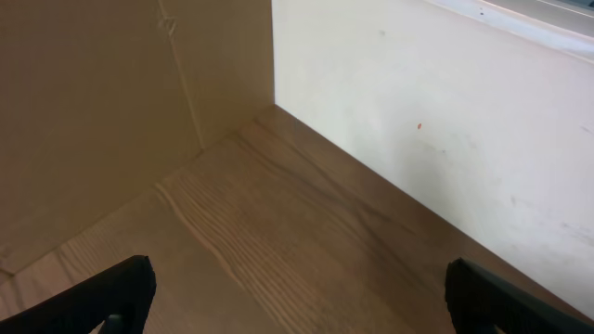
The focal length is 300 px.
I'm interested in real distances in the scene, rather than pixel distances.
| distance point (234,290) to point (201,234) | 12cm |
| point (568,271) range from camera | 47cm |
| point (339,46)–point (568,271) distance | 52cm |
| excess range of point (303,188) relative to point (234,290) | 13cm |
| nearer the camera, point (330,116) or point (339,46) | point (339,46) |
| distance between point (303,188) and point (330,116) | 17cm |
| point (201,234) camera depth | 56cm |
